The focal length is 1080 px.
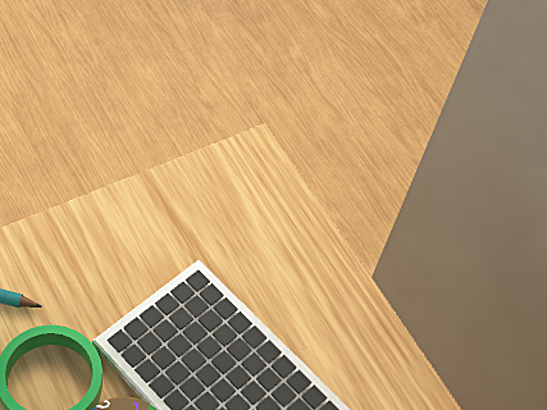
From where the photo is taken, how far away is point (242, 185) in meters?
1.084

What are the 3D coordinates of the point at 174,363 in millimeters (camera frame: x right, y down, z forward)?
(-88, 141, 955)

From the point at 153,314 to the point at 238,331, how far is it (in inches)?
3.12

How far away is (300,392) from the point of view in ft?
3.132

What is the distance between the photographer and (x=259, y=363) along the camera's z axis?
0.962 metres

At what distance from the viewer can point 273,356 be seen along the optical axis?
968 millimetres

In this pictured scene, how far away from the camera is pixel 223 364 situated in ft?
3.141

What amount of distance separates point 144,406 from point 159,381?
124 mm

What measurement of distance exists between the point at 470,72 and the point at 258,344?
0.474 m

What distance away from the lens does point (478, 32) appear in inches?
48.42

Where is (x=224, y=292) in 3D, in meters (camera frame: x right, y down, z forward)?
(-0.045, 0.081, 1.000)

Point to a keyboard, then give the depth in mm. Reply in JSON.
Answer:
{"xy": [254, 406], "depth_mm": 943}

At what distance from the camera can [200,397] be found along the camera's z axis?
0.937m

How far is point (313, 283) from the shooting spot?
1033mm
